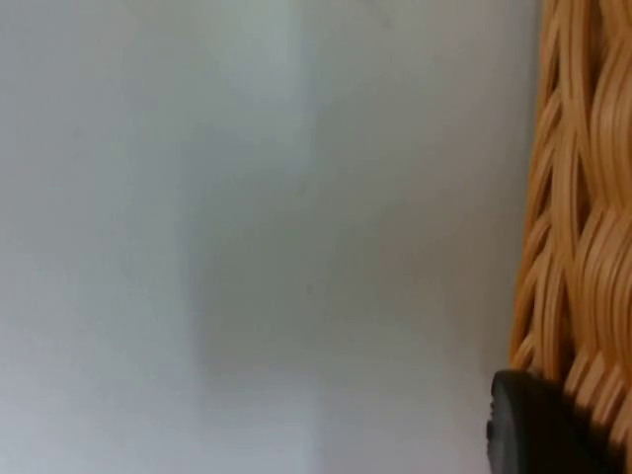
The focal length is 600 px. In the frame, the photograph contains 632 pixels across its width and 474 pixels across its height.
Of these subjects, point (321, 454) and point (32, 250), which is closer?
point (32, 250)

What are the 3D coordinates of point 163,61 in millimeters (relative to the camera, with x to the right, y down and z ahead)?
(-31, -37, 121)

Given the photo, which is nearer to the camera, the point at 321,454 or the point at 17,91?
the point at 17,91

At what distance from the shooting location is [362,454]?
0.481 feet

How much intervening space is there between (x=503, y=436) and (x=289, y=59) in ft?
0.28

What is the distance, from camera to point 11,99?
4.61 inches

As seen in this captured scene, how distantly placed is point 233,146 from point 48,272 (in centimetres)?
4.5

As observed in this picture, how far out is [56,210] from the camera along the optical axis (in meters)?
0.12

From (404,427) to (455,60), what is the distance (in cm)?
8.6

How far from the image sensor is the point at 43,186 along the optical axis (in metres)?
0.12

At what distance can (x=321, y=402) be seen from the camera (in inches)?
5.59

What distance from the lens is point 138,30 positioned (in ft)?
0.39

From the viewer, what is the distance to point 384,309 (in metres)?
0.14

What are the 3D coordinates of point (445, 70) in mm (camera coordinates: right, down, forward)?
(27, -38, 132)

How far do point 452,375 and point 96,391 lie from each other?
8.2cm

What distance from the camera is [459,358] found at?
0.480 feet

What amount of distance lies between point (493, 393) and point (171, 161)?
0.281 ft

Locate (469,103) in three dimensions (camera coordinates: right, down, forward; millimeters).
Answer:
(33, -32, 134)

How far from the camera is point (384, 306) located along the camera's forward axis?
140mm

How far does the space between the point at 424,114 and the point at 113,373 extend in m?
0.09

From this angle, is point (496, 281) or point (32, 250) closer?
point (32, 250)
